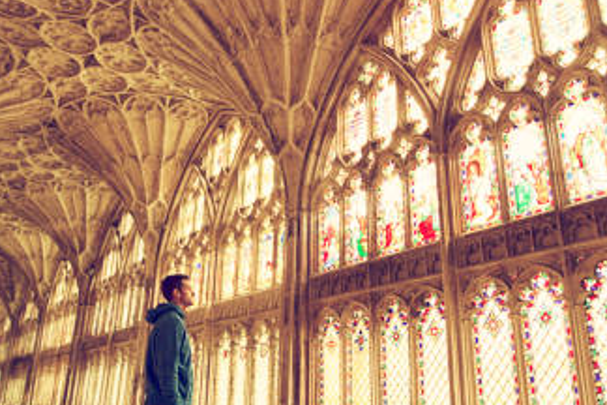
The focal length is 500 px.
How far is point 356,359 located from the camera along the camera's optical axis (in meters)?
7.83

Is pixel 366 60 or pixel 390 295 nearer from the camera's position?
pixel 390 295

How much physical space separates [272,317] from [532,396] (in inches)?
212

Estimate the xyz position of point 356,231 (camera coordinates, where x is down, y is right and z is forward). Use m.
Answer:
(0.53, 0.95, 8.71)

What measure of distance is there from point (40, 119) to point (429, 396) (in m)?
12.8

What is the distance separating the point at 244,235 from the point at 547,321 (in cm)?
737

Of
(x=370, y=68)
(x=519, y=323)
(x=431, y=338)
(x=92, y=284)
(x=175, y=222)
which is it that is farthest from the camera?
(x=92, y=284)

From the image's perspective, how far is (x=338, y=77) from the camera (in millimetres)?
10049

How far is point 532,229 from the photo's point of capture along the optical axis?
5974 mm

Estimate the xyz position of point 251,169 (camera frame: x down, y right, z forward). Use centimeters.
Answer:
(-76, -121, 1228)

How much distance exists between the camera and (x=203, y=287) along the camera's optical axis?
12400mm

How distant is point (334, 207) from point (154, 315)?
5.17 metres

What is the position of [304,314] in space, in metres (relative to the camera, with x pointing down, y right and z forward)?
(2.01, 0.03, 8.83)

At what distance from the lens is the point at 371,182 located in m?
8.65

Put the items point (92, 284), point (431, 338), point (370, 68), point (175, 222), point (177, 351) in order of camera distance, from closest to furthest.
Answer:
1. point (177, 351)
2. point (431, 338)
3. point (370, 68)
4. point (175, 222)
5. point (92, 284)

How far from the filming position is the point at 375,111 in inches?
365

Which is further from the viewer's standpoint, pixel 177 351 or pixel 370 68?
pixel 370 68

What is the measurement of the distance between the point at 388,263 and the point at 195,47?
20.9 ft

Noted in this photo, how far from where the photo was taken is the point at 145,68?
39.9ft

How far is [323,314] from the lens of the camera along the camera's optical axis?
860 centimetres

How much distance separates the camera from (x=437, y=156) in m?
7.41

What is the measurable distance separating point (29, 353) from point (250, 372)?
19.2 meters

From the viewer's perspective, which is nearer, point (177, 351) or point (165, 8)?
point (177, 351)
